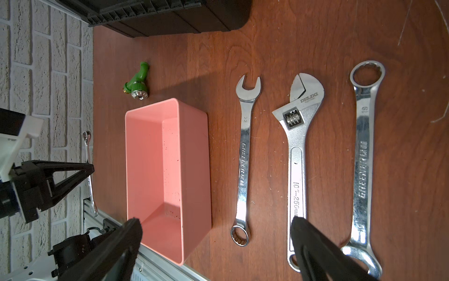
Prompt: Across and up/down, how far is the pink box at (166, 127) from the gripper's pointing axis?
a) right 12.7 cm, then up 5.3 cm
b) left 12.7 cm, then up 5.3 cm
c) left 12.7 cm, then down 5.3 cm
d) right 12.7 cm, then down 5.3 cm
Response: c) left 12.7 cm, then down 5.3 cm

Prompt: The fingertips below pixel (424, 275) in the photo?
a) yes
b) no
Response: b) no

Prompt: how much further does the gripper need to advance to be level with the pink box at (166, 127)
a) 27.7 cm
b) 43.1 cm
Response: a) 27.7 cm

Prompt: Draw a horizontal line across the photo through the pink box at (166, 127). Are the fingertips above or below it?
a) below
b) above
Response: a) below

